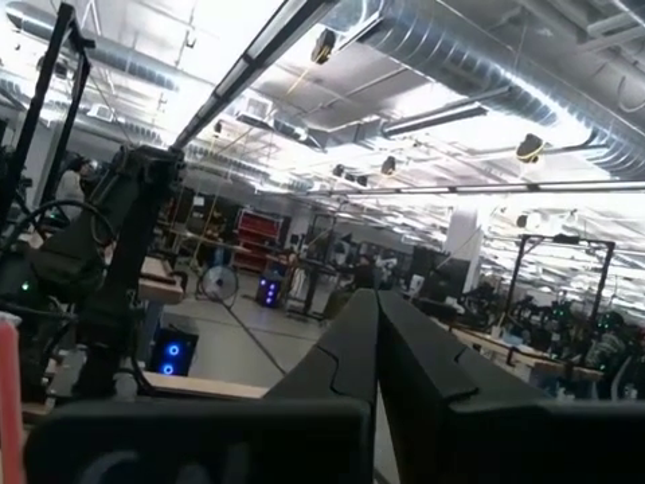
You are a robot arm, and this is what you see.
estimated depth of the point at (438, 374) (cm):
6.4
sensor-to-point at (223, 156) distance (cm):
451.4
the point at (132, 213) to the point at (200, 206) dist (cm):
392.5
the point at (200, 206) observed depth (cm):
439.7
sensor-to-point at (346, 348) distance (cm):
7.2
camera-to-point at (136, 170) distance (cm):
61.6
d(the point at (438, 374), the point at (223, 156)) (cm):
466.4
estimated 3D distance, the point at (346, 348) to the point at (136, 170) (cm):
62.0
